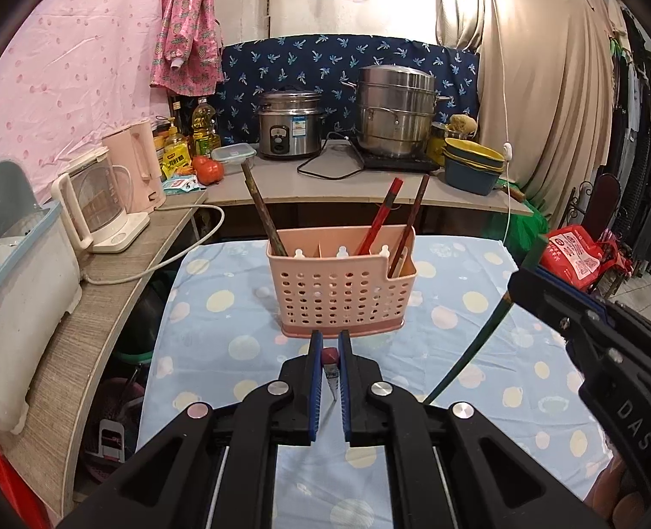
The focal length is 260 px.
camera to the pink kettle distance pls
Use inches. Number only.
Answer:
19.0
What's the depth to the steel steamer pot at [396, 113], in inches? Number only.
Answer:
28.0
Find any counter. Give the pixel, then the depth in inches.
Answer:
[287, 179], 30.4 inches
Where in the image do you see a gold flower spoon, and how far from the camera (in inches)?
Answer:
not found
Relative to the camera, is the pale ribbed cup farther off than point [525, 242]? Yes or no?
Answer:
can't see any pale ribbed cup
